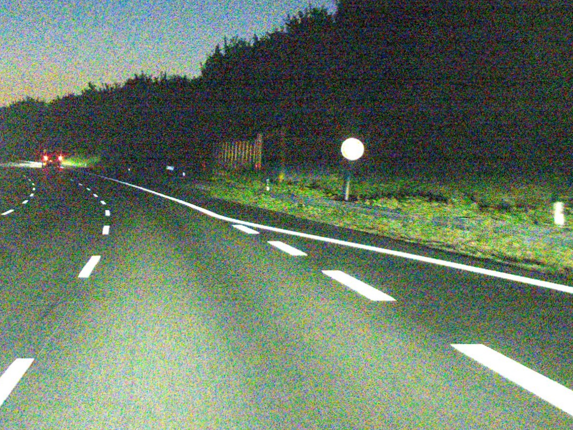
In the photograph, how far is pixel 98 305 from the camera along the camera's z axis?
63.0 feet

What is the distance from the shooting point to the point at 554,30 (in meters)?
43.2

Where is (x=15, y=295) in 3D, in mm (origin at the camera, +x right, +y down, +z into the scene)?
(-3313, 975, 20630)

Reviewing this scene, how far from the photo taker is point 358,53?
68.2 meters

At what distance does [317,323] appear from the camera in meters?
17.3

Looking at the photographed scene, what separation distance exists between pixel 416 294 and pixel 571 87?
22141 millimetres

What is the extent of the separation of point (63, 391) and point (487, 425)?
319 centimetres

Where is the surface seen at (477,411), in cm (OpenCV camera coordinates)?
(124, 126, 1109)

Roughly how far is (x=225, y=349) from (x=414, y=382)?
2445 mm

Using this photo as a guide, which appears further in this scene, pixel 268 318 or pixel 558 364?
pixel 268 318

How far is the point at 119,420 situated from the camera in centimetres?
1062

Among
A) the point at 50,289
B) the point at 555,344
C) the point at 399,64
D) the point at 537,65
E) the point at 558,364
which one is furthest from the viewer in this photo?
the point at 399,64

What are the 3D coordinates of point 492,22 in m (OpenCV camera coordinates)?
(6.51, -6.03, 53.94)

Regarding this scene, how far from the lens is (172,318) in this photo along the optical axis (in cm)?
1773

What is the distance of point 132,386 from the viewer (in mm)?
12073

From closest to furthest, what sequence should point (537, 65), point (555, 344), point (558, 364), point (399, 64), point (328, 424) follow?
point (328, 424) < point (558, 364) < point (555, 344) < point (537, 65) < point (399, 64)

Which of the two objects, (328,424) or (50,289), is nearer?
(328,424)

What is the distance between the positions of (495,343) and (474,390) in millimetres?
3204

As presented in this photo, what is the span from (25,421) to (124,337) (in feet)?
17.5

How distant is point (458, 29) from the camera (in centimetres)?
5501

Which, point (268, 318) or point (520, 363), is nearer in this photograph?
point (520, 363)

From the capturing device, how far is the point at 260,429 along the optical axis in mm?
10091

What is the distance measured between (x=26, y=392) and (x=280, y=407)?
1.94 meters
